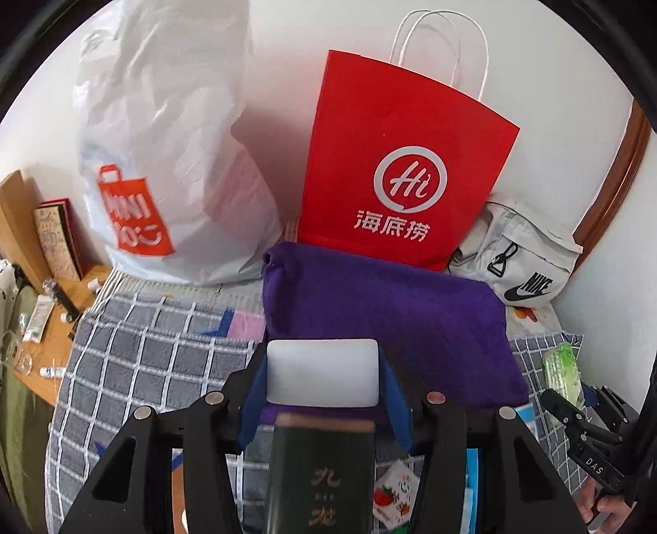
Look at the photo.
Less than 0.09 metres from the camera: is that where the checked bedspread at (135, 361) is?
No.

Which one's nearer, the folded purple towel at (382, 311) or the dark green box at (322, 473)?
The dark green box.

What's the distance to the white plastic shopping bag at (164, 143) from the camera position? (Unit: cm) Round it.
~13 centimetres.

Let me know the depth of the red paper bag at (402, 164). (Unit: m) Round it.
~0.23 metres.

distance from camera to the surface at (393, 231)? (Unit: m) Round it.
~0.30 metres.

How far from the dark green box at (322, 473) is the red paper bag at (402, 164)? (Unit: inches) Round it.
~11 inches.

